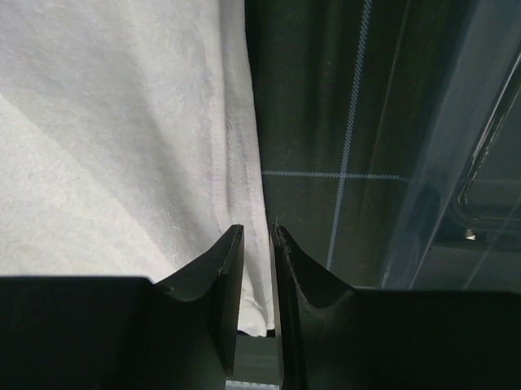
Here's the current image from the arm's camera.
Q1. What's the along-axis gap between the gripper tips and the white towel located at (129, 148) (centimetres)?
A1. 4.4 centimetres

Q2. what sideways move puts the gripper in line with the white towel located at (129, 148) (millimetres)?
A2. left: 67 millimetres

